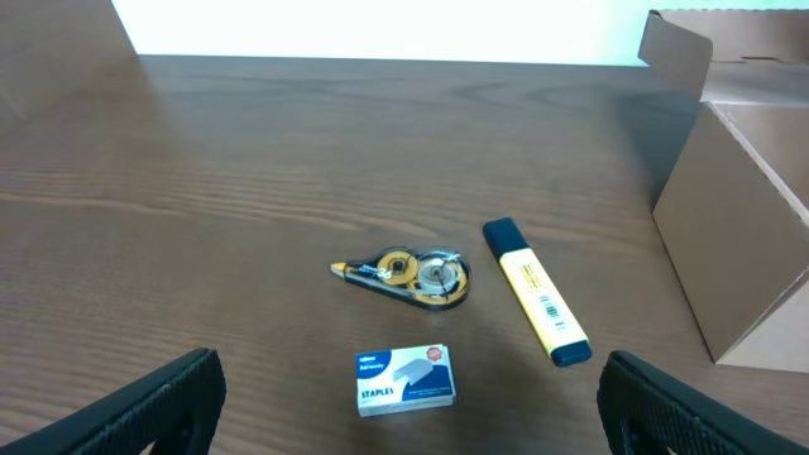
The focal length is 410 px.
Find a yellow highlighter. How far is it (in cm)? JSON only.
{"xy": [558, 327], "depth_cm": 24.3}
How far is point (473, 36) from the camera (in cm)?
54.9
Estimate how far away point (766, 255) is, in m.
0.200
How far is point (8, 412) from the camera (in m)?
0.231
